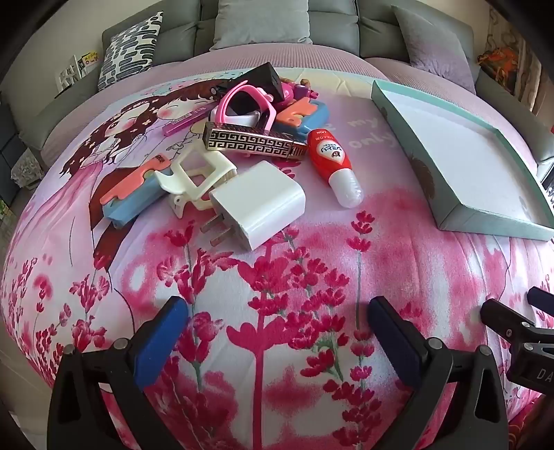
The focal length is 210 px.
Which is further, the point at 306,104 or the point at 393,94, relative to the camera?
the point at 393,94

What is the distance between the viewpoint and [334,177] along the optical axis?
0.138 meters

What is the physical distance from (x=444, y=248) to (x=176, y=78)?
63.4 cm

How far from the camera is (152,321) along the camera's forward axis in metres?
0.079

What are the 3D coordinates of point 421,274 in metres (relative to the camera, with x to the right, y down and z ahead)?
(0.091, 0.023, 0.109)

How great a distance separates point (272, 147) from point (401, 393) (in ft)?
0.588

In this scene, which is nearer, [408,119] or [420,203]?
[420,203]

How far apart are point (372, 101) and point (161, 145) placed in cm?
28.2

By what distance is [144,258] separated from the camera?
0.122 m

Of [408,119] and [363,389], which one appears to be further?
[408,119]

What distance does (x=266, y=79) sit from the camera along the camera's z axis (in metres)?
0.153

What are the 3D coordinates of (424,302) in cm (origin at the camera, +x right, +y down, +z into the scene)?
(8.8, 3.8, 10.0)

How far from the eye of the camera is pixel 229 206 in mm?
111

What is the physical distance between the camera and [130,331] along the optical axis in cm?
9.5

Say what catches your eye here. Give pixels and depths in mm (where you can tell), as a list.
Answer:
- white charger plug (257, 203): 112 mm
- pink flowered bedspread (277, 277): 114 mm
- patterned pillow (132, 52)
- cream clip (193, 179)
- pink watch (247, 107): 175 mm
- patterned harmonica (254, 142): 139 mm

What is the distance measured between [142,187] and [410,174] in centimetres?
22.2

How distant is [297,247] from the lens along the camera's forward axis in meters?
0.123

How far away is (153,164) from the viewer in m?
0.147
